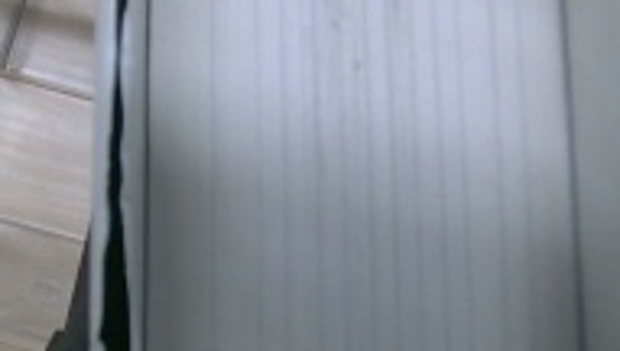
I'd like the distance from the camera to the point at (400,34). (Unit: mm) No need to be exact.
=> around 71 millimetres
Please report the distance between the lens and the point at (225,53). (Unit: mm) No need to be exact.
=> around 69 millimetres
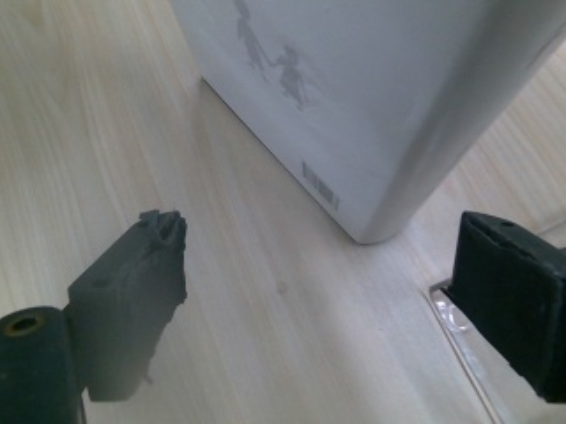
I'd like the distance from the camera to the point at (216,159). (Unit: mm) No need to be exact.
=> around 230 millimetres
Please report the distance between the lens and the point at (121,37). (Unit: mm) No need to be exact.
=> around 263 millimetres
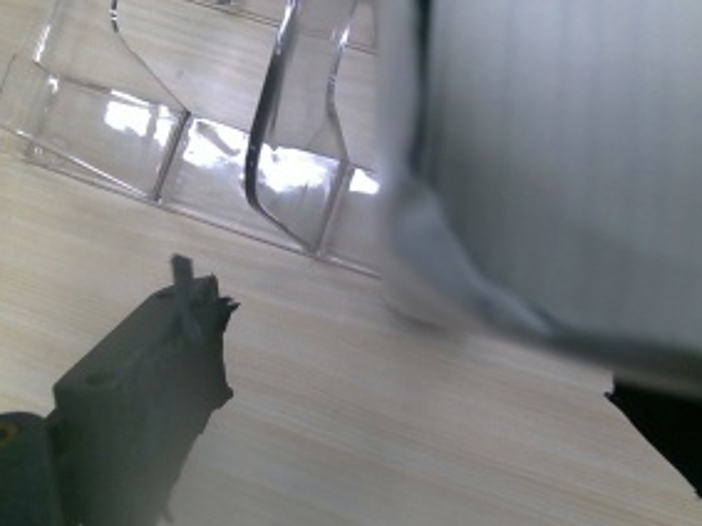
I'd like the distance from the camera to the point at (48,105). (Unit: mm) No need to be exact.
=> around 271 millimetres
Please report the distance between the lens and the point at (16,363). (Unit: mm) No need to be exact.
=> around 262 millimetres
